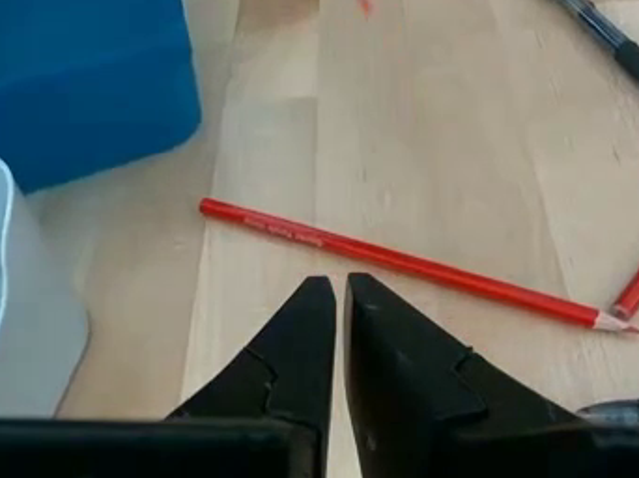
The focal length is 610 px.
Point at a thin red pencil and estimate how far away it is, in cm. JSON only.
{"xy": [492, 290], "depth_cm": 22.2}
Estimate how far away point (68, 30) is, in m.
0.36
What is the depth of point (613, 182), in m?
0.25
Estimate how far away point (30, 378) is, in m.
0.20
